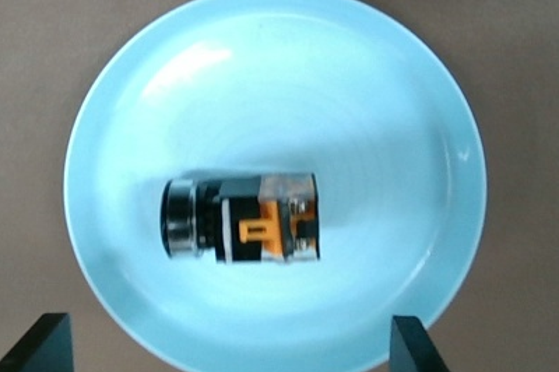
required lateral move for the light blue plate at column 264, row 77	Right.
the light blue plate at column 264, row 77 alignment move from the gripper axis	Right: 10 mm, then up: 83 mm.
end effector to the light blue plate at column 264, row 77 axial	83 mm.
